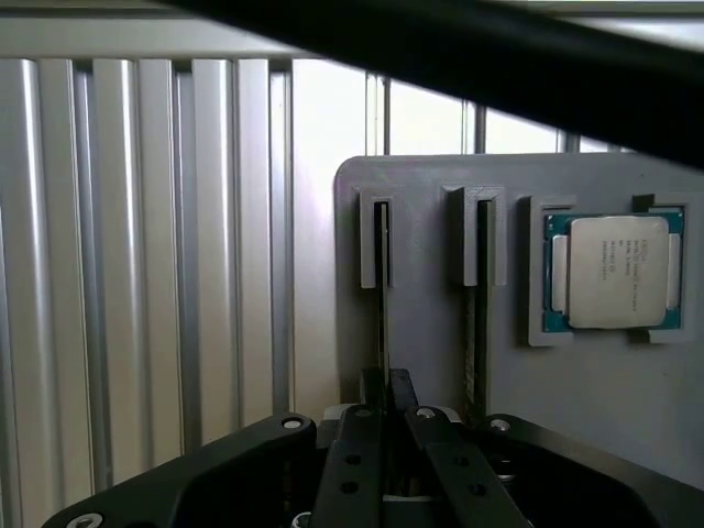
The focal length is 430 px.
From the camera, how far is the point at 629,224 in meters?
0.160

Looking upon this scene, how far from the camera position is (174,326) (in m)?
0.182

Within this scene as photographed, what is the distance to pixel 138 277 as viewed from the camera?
181 millimetres

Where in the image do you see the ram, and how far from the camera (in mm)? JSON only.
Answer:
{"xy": [382, 286], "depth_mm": 157}

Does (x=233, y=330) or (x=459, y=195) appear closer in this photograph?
(x=459, y=195)

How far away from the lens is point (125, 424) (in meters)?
0.185

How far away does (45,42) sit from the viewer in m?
0.174

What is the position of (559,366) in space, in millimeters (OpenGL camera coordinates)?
(87, -41, -179)

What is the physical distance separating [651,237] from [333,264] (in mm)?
122

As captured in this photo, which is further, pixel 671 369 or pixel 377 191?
pixel 671 369

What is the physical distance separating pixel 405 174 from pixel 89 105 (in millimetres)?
134

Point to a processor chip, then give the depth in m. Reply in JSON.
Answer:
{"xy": [611, 272], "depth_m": 0.162}

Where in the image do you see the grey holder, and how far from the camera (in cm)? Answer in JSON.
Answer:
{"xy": [440, 187], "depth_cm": 17.4}

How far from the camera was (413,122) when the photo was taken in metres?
0.178

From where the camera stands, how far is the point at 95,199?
0.180m

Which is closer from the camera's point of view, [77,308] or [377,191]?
[377,191]

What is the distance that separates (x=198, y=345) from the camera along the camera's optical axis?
18.4 cm

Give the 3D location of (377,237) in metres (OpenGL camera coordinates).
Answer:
(0.009, 0.011, -0.154)

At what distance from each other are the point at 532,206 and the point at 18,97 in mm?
211

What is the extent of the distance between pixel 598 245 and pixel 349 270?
9.6 cm
